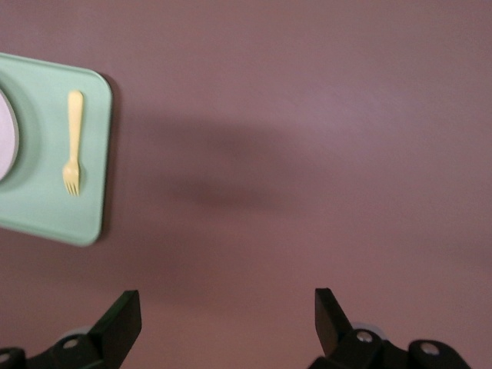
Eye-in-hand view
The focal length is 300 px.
> After a 71 centimeters push forward along its pointing axis, is the end effector still shy of the tray at pixel [46, 208]?
no
> In which direction and by how much should the end effector translate sideways to align with the tray at pixel [46, 208]?
left 31.1 centimeters
